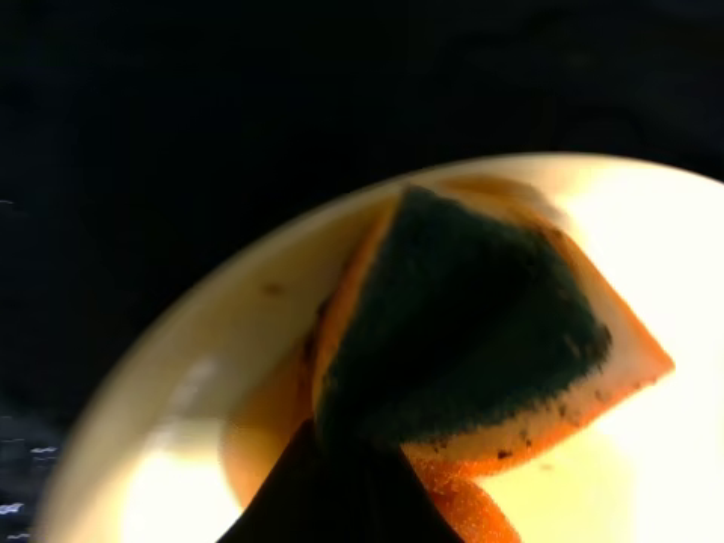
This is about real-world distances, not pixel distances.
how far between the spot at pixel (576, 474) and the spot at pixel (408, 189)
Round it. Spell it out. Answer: Eight centimetres.
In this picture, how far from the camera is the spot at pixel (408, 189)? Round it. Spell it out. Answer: Nine centimetres.
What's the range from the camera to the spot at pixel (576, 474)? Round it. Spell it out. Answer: Eleven centimetres.
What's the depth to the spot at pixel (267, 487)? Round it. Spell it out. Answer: Seven centimetres.
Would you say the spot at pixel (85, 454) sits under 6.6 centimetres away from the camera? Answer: No.
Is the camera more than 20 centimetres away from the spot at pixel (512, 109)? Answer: No.
